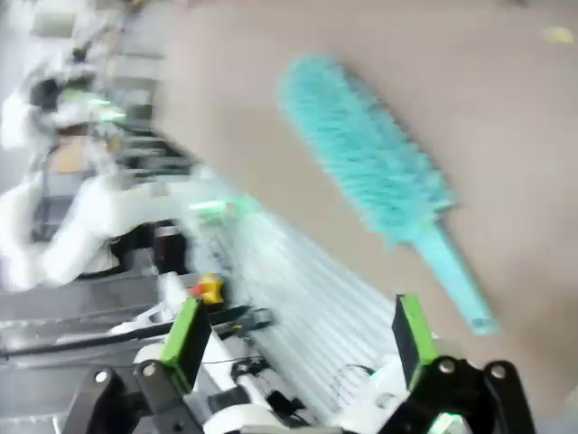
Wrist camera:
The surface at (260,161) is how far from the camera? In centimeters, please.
59.1 cm, roughly.
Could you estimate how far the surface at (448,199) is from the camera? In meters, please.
Somewhere near 0.329 m.
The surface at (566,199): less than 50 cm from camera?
yes
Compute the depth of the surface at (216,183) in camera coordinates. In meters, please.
Close to 0.980 m.
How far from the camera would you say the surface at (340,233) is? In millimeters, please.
The camera is 464 mm from the surface at (340,233).
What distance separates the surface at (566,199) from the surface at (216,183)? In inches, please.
Estimated: 35.5 in.
